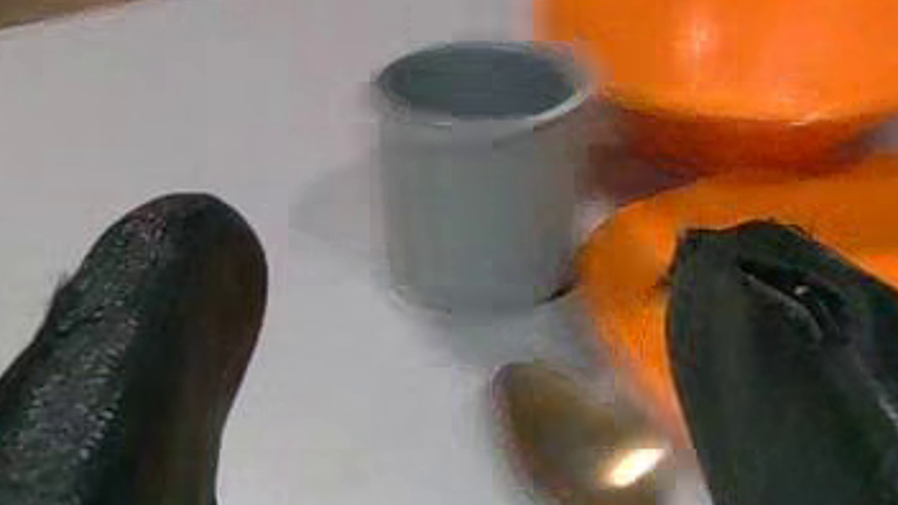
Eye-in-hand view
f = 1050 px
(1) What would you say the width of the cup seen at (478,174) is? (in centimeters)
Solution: 8.0
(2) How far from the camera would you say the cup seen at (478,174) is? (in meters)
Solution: 0.358
